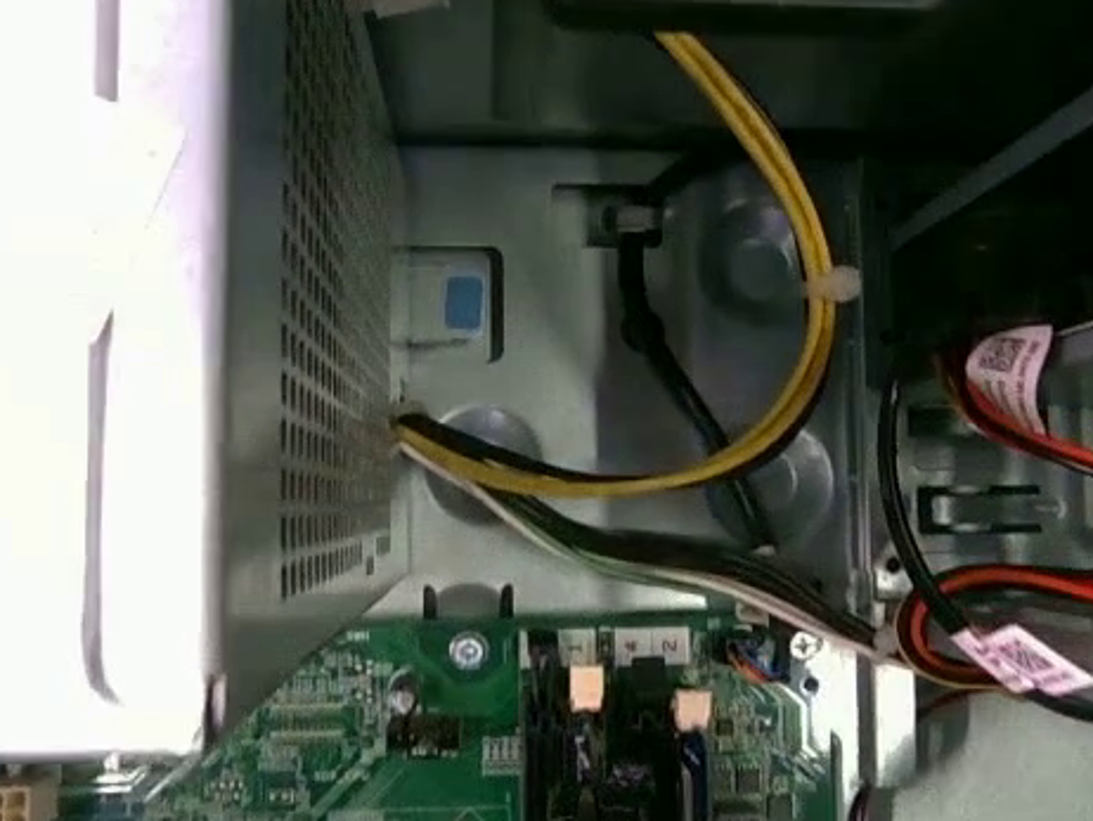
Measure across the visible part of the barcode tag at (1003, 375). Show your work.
True span ≈ 1.2 cm
Edge pixels: (965, 372), (1038, 378)
Span in the image = √((1038 − 965)² + (378 − 372)²) = 73 px
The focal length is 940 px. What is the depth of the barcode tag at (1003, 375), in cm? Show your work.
Distance from the camera = focal length × true span ÷ span in the image = 940 × 1.2 ÷ 73 = 15.5 cm
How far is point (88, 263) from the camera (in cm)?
6.0
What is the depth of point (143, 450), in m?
0.060
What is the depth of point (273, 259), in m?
0.077
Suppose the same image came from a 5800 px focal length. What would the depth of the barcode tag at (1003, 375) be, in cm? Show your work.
Distance from the camera = focal length × true span ÷ span in the image = 5800 × 1.2 ÷ 73 = 95.3 cm
